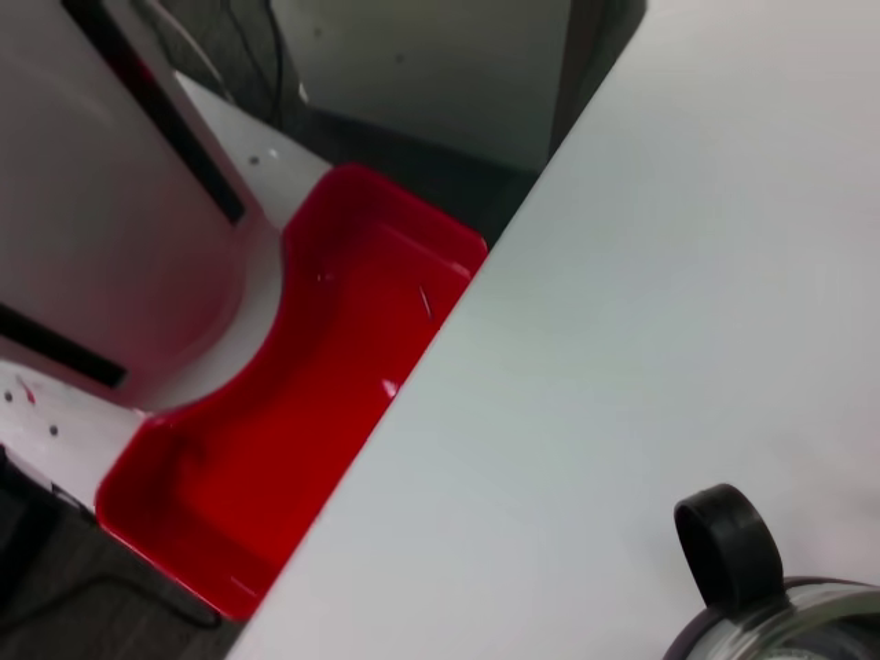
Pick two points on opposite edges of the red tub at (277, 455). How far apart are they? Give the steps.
True size ≈ 37.0 cm
Edges: (162, 571), (407, 196)
Size in pixels = √((407 − 162)² + (571 − 196)²) = 448 px
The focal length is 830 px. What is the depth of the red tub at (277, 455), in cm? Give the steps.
Distance = focal length × true size / size in pixels = 830 × 37.0 / 448 = 68.5 cm
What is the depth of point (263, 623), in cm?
23.0
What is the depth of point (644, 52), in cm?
26.7
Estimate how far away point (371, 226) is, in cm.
78.3
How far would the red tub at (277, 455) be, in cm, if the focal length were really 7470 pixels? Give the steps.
Distance = focal length × true size / size in pixels = 7470 × 37.0 / 448 = 616.9 cm
